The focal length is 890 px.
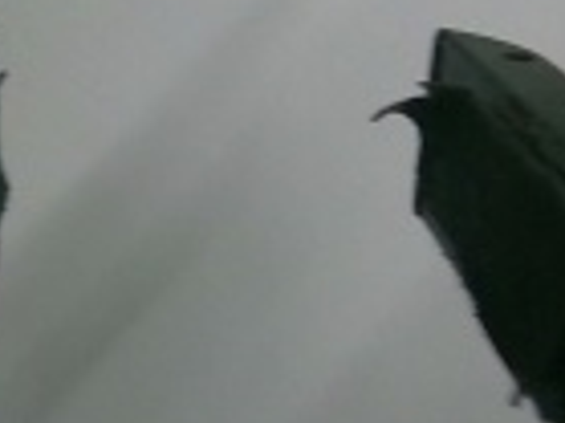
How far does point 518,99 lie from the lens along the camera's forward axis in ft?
0.31

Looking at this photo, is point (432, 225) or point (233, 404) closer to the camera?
point (432, 225)

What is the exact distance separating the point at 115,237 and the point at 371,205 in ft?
0.16

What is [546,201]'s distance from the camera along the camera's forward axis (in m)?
0.08

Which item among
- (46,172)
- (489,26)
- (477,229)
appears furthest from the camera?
(489,26)

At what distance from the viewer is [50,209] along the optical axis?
0.15 m

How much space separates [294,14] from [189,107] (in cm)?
2.8

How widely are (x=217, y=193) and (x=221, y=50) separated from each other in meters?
0.03

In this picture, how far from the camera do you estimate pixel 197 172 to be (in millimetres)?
159

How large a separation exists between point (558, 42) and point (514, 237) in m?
0.10

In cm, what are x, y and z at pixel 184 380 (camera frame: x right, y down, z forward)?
(-1.7, 2.9, 15.3)

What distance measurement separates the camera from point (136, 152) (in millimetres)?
156

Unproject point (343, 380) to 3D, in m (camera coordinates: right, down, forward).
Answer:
(0.010, 0.029, 0.161)

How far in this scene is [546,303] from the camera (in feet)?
0.28

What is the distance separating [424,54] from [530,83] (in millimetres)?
80

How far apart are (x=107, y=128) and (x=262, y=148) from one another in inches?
1.13

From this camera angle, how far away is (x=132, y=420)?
15.0 centimetres

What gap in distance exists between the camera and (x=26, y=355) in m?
0.15

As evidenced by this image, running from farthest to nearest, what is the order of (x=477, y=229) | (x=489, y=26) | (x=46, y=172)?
(x=489, y=26), (x=46, y=172), (x=477, y=229)

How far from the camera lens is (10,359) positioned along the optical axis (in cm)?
14.5

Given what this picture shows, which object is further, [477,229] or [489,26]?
[489,26]

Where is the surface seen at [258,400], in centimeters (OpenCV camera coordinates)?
(-0.5, 3.2, 15.6)
